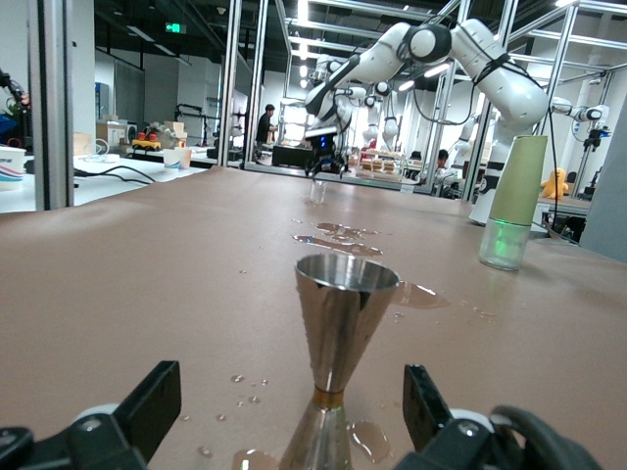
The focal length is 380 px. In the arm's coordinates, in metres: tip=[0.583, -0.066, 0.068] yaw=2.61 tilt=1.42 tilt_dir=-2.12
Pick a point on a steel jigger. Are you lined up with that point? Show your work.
Steel jigger: pixel (345, 291)
Spot straight below the gripper: (292, 382)
Error right in the image ≈ 0.017 m
Error up in the image ≈ -0.004 m
Image right, in the arm's axes = (cos(yaw), sin(yaw)) = (cos(2.61), sin(2.61)) = (-0.862, 0.507)
Image up, in the arm's axes = (-sin(yaw), cos(yaw)) = (-0.507, -0.862)
Move = error right · image right + error up · image up = 0.017 · (-0.862, 0.507) + (-0.004) · (-0.507, -0.862) = (-0.013, 0.012) m
New position = tip + move = (0.583, -0.066) + (-0.013, 0.012) = (0.570, -0.054) m
Distance to move = √((-0.013)² + 0.012²) = 0.018 m
Lined up (within 0.02 m)? 0.018 < 0.02, so yes
